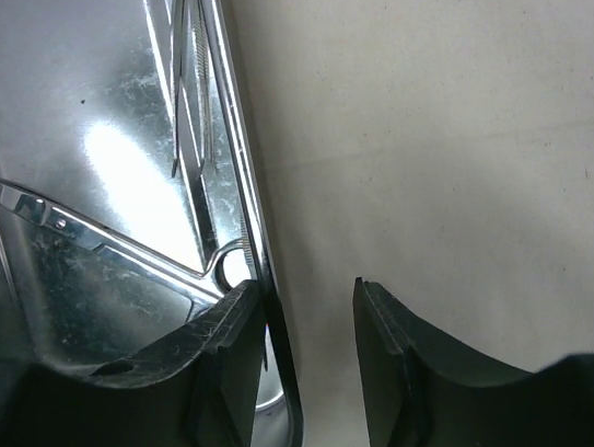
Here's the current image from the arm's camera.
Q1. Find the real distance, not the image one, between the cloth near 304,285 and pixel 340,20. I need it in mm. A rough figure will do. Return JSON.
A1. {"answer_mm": 95}

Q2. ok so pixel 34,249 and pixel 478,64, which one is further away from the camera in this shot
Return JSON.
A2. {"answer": "pixel 34,249"}

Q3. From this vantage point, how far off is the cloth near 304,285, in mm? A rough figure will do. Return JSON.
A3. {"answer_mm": 162}

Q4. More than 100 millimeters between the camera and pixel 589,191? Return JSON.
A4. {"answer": true}

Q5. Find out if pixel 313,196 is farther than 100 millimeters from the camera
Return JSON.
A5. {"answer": true}

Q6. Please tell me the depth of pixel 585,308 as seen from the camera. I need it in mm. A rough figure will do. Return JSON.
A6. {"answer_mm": 148}

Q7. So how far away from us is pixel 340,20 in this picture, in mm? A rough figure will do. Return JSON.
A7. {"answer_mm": 148}

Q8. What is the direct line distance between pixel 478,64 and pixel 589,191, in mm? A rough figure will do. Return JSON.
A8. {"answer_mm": 57}

